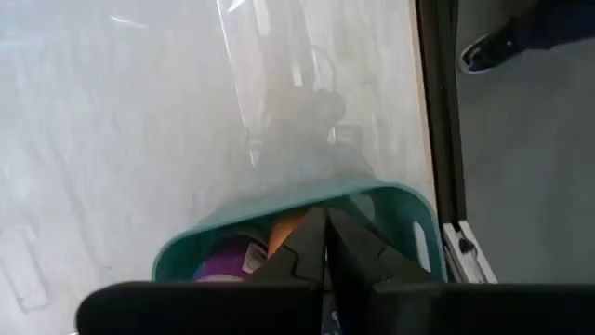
Operator: Give me the range from the camera to point 366,41. (Unit: mm)
Robot: 200mm.
Operator: Need depth of point 391,220 from the camera. (Unit: mm)
Robot: 205mm.
Operator: Looking at this photo, what's the depth of point 300,60? (Unit: mm)
Robot: 200mm.
Operator: How far does point 510,194 lie from the point of view of this shot? (Unit: mm)
Robot: 999mm.
Operator: Distance of point 430,266 from the lens? (Unit: mm)
Robot: 174mm.
Operator: What's the camera depth reading for point 556,239? (Unit: mm)
Robot: 1056mm.
